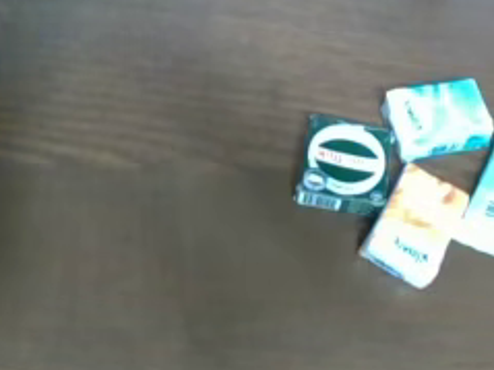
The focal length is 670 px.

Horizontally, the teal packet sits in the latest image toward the right.
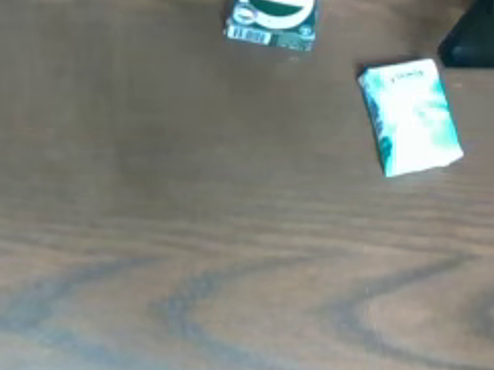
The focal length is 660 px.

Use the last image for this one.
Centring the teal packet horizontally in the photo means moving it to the left.
